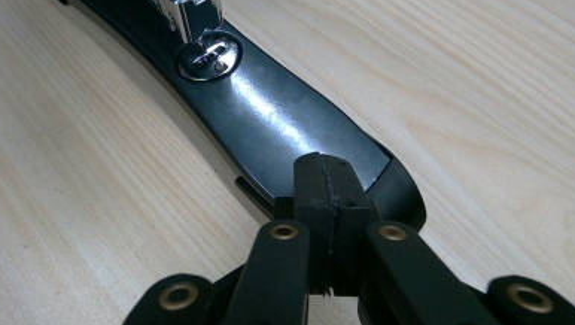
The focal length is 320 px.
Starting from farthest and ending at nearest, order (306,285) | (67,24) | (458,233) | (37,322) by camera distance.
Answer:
(67,24) → (458,233) → (37,322) → (306,285)

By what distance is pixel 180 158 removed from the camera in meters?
0.133

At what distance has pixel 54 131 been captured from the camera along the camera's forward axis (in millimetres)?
134

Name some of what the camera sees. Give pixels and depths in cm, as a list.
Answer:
- shiny anvil [209, 57]: 13.3 cm
- metal magazine [180, 2]: 10.7 cm

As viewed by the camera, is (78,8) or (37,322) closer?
(37,322)

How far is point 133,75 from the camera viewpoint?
0.484 ft

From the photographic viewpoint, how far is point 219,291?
6.2 cm

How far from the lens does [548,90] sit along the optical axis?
0.159 meters

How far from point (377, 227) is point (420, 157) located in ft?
0.263

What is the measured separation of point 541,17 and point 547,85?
0.049m

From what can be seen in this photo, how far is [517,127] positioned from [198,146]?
0.145m

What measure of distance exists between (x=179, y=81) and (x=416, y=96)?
0.107 meters

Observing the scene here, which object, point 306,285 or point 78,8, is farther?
point 78,8

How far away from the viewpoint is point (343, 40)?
0.164 metres

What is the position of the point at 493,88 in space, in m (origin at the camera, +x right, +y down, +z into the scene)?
(0.102, -0.036, 0.158)

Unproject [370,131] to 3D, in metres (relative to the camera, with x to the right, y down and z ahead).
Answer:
(0.037, -0.014, 0.143)

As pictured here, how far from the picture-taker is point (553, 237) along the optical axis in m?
0.128

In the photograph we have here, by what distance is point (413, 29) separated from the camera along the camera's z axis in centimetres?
17.0
